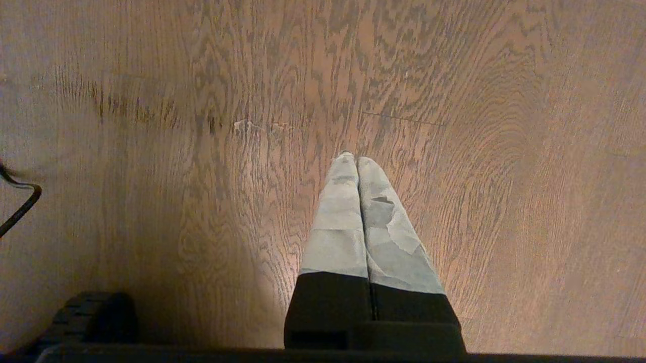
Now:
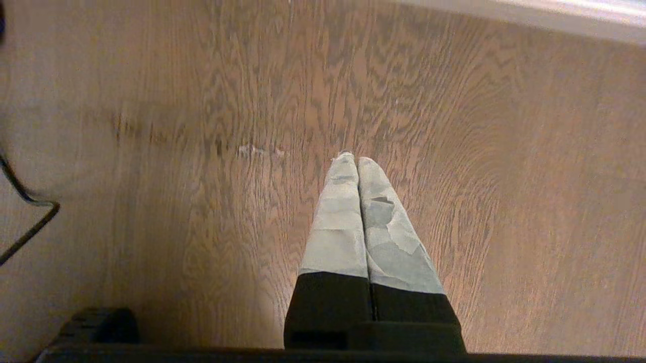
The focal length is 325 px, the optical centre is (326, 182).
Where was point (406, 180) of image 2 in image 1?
[414, 160]
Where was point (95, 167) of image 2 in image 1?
[79, 146]
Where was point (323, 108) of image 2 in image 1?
[325, 80]
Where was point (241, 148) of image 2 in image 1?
[236, 125]
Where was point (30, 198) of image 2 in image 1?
[12, 180]
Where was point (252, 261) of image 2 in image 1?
[250, 244]
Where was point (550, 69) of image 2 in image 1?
[581, 36]
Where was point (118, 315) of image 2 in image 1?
[114, 299]
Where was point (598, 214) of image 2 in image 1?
[618, 197]
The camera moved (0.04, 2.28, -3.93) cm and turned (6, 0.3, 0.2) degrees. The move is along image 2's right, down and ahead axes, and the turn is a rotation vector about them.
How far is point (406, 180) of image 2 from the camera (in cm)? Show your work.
Match in image 1: (414, 160)
Lens distortion: small
Corrected for the turn = (414, 160) rotated by (-6, -0.3, -0.2) degrees = (412, 194)
Disparity in y = 194 − 180 = 14 px
Pixels from centre = 194 − 182 = 12 px
Depth = (focal length × move down − pixels from centre × move ahead) / disparity = (325 × 2.28 − 12 × (-3.93)) / 14 = (741 − (-47.16)) / 14 = 788.16 / 14 = 56.3 cm
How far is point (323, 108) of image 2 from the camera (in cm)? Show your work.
Match in image 1: (325, 80)
Lens distortion: small
Corrected for the turn = (325, 80) rotated by (-6, -0.3, -0.2) degrees = (323, 116)
Disparity in y = 116 − 108 = 8 px, too small to triangulate
Estimated depth ≈ 54.9 cm
